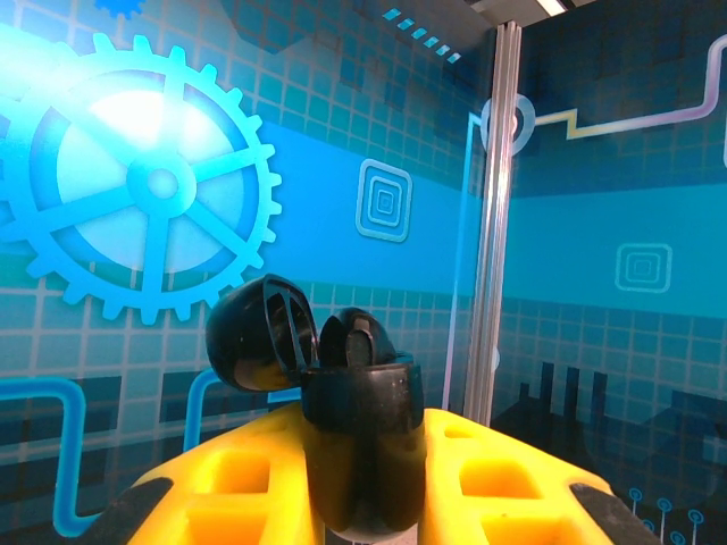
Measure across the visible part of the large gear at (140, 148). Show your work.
Physical size ≈ 27.5 cm
Opposite edges: (140, 36), (140, 310)
Size in pixels = 310 - 36 = 274 px
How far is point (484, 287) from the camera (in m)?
0.845
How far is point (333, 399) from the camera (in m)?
0.067
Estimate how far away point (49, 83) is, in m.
0.388
